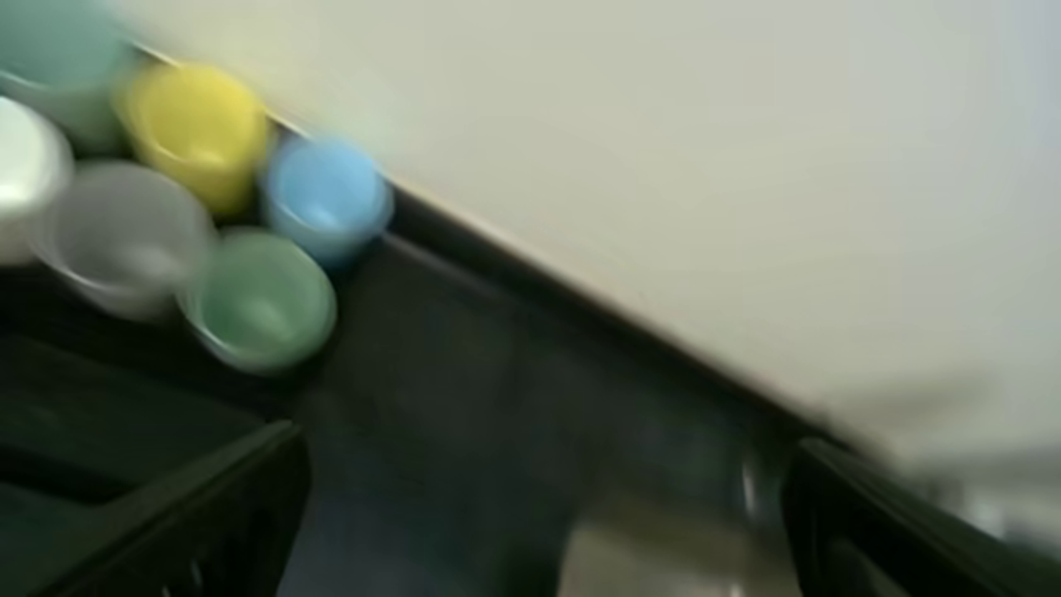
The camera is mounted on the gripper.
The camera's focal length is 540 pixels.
Input: Tell me the distance between the blue cup near (329, 204) and the yellow cup near (193, 115). Measure in inches. A rough figure will do.
Output: 4 inches
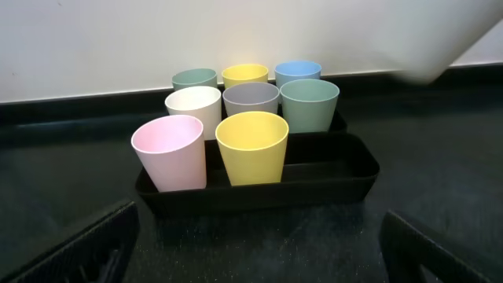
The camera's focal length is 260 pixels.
Input: Tell me the distance between the black tray near (331, 170) and the pink cup near (168, 138).
Options: 13 inches | 20 inches | 8 inches | 32 inches
Output: 8 inches
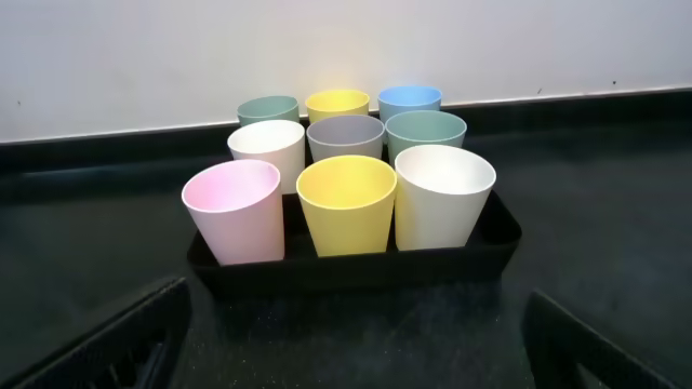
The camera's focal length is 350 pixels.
Input: Tell me the distance between the black tray near (306, 273) and the white cup near (446, 176).
Options: 23 inches | 3 inches | 11 inches | 5 inches
Output: 5 inches
